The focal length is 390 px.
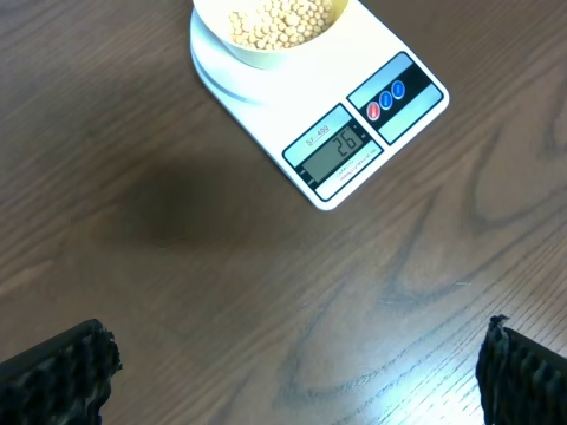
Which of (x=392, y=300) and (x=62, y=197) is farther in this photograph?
(x=62, y=197)

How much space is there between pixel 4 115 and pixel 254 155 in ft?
0.79

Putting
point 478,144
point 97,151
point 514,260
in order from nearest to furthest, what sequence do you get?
point 514,260 < point 478,144 < point 97,151

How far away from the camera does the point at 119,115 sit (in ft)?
1.17

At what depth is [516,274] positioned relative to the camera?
0.30m

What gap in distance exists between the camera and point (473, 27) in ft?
1.14

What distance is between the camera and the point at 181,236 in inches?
12.97

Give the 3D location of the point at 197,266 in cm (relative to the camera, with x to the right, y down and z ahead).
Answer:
(-7.1, 4.5, 32.4)

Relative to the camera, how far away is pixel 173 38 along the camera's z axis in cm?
36.8

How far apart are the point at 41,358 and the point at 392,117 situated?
0.991 ft

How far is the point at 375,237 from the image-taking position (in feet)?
1.04

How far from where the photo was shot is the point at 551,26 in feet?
1.13

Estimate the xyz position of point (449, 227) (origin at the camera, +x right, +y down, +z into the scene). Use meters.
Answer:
(0.139, 0.012, 0.315)

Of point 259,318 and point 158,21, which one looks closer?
point 259,318

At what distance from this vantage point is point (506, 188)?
31.8cm

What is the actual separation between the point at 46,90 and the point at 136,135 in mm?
102

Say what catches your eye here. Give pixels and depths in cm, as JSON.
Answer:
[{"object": "LCD", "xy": [337, 146], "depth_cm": 31.6}, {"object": "scale", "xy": [320, 118], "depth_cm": 31.8}, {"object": "bowl", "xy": [271, 27], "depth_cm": 30.8}]

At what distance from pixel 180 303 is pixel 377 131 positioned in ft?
0.71
